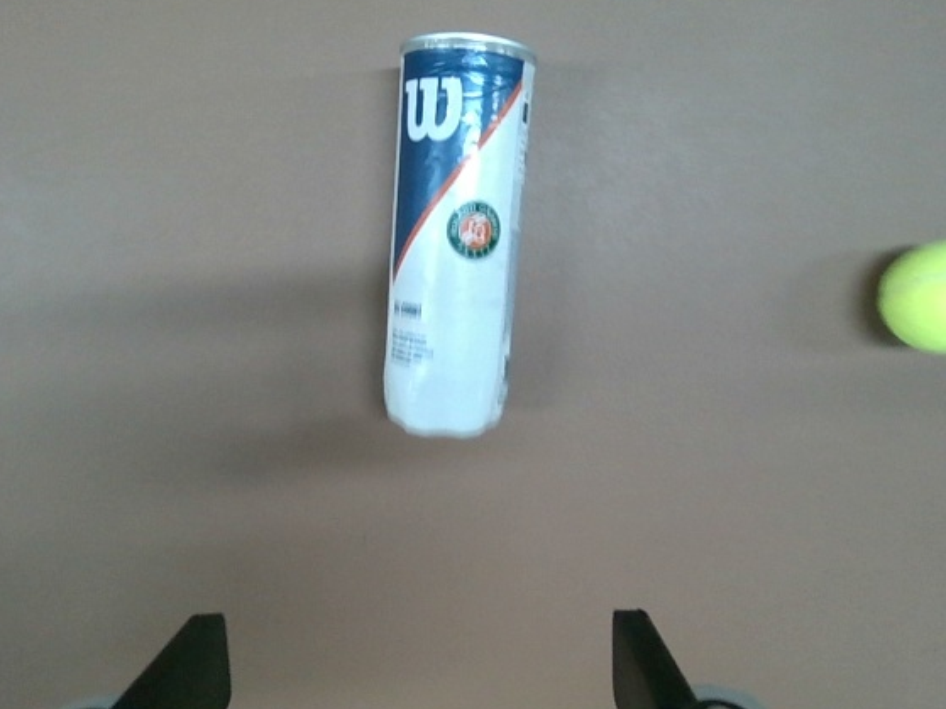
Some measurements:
[INFO] the can near [466, 83] L/R: right
[INFO] the can near [466, 83] camera range (centimetres): 32.4
